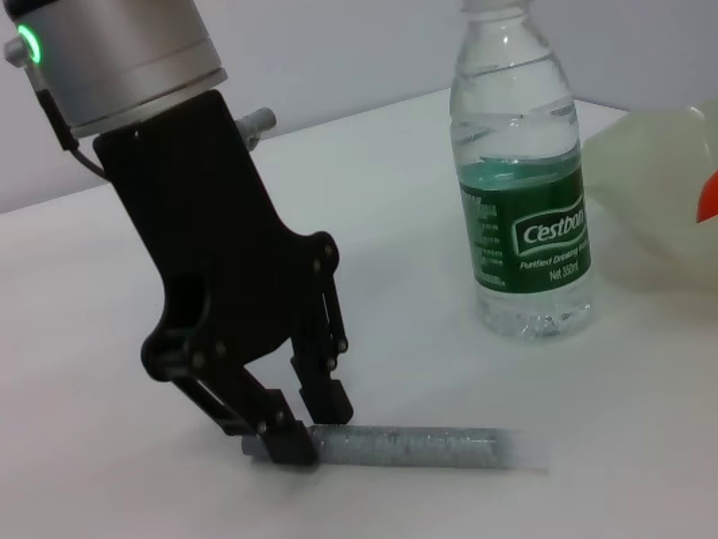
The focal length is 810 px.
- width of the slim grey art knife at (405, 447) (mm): 16
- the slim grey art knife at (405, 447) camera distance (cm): 34.8
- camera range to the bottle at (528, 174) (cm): 37.1
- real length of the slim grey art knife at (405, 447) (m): 0.099
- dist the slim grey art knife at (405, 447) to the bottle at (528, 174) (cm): 13.2
